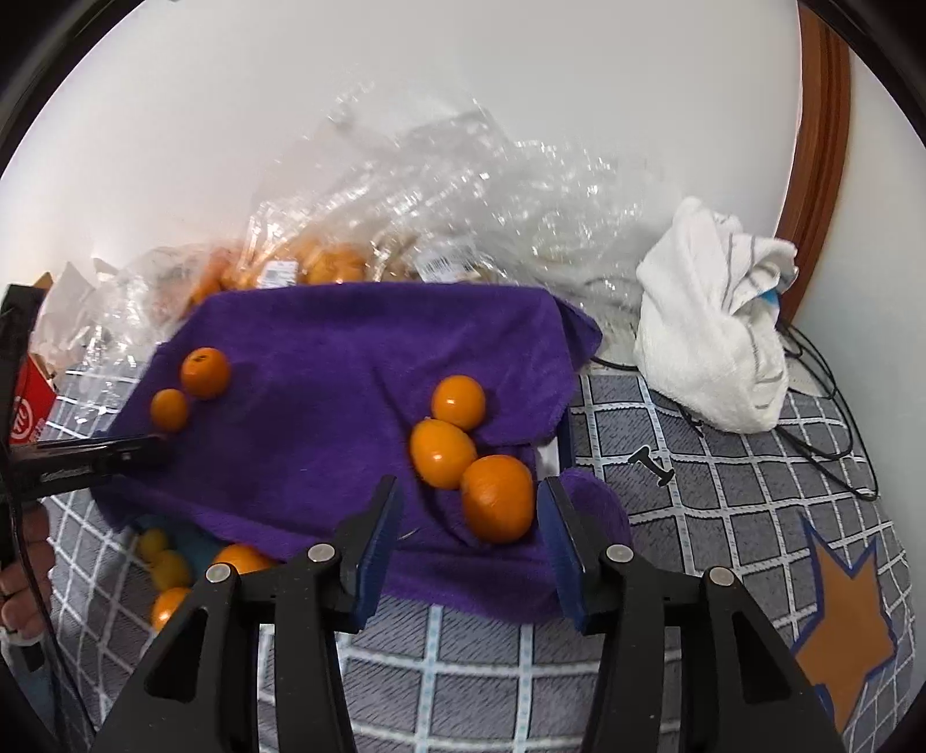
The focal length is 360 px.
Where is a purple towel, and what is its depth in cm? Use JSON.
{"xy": [324, 359], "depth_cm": 25.6}
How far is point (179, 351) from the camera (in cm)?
23.9
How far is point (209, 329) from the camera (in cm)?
26.7
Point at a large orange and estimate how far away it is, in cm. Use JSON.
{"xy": [496, 497], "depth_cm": 14.4}
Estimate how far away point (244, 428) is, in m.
0.211
